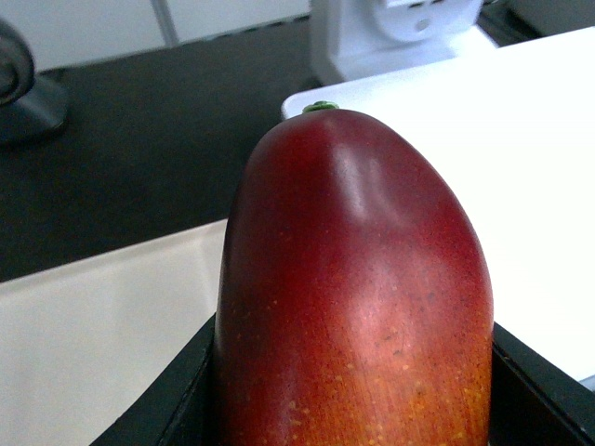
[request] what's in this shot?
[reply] A glossy dark red, rounded object with a green tip is up close in front of black ribbed gripper fingers, with pale flat panels, a black surface and some blurry equipment behind it.
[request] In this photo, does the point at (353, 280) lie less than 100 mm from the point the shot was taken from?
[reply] Yes.
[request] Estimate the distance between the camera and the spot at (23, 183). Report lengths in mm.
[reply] Around 408 mm.
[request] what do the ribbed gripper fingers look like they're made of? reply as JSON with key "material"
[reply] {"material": "black rubber or flexible plastic"}
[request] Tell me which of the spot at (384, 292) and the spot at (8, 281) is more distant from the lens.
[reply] The spot at (8, 281).
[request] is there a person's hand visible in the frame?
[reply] No, there's no hand in view.
